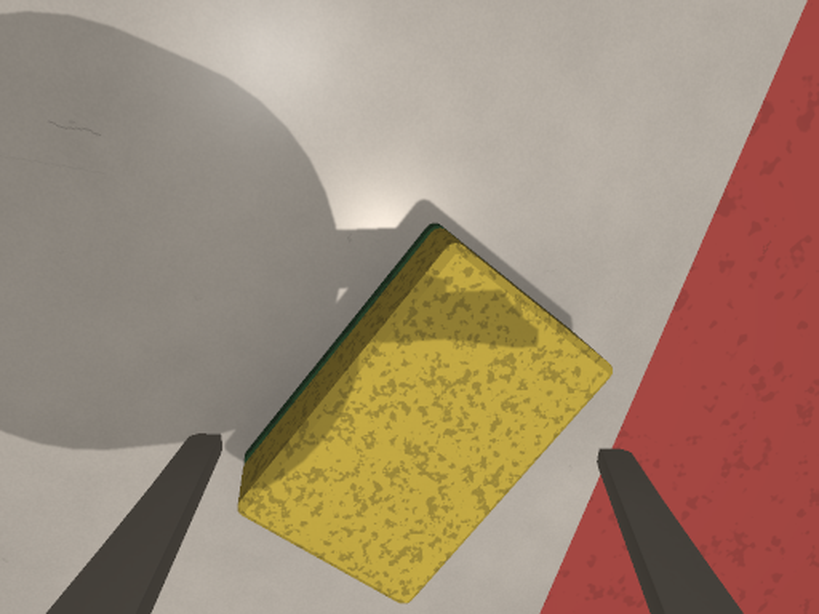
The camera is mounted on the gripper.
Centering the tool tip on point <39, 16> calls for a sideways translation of 0.083 metres to the left.
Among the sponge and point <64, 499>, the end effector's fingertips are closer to the sponge.
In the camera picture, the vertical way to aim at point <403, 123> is up.
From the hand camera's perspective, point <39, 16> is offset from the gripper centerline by 0.072 metres up.
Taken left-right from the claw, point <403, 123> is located 0.003 metres to the left.
